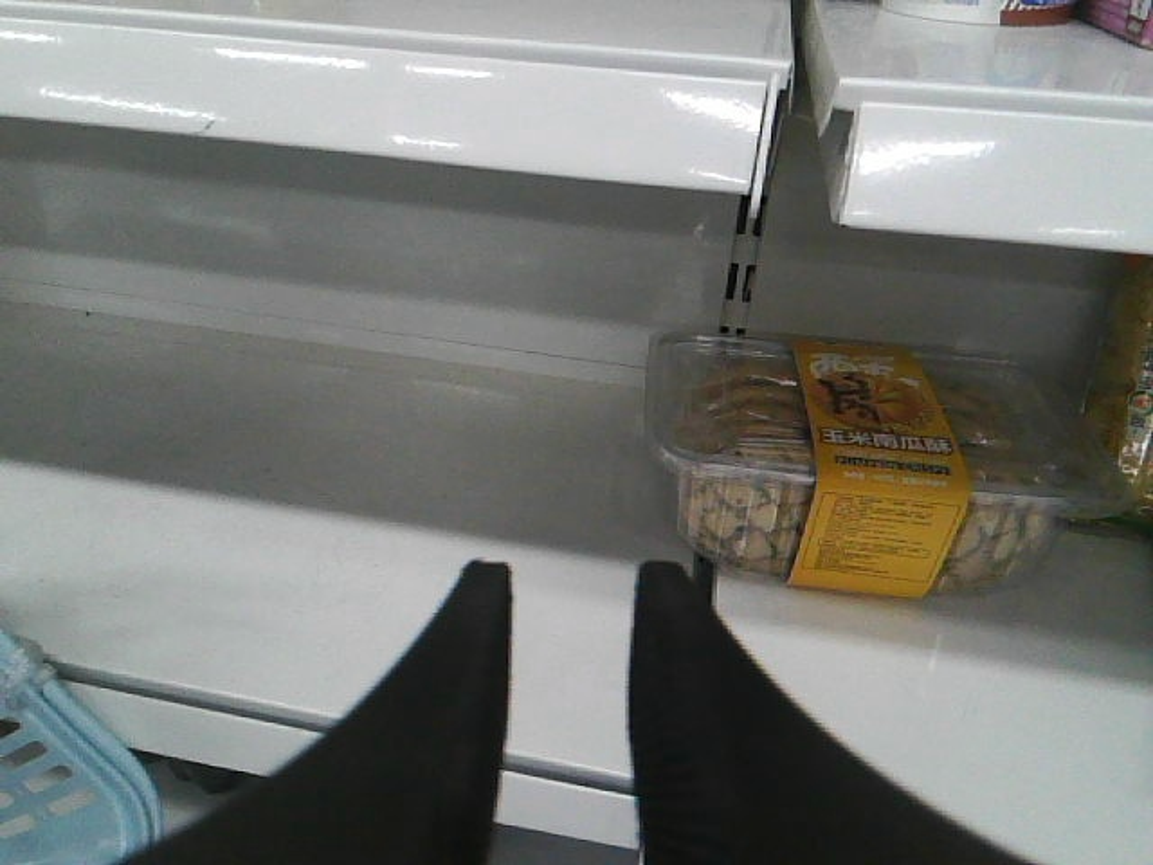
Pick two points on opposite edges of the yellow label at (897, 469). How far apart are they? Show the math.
Real size: about 7.4 cm
Opposite edges: (817, 467), (967, 471)
Size in the image = sqrt((967 - 817)^2 + (471 - 467)^2) = 150 px
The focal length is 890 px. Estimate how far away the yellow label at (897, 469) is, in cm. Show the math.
Depth = focal length * real size / size in the image = 890 * 7.4 / 150 = 43.9 cm
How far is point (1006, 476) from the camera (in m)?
0.444
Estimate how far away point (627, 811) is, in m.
0.392
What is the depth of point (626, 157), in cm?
24.1
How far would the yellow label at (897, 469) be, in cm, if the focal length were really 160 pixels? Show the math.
Depth = focal length * real size / size in the image = 160 * 7.4 / 150 = 7.9 cm
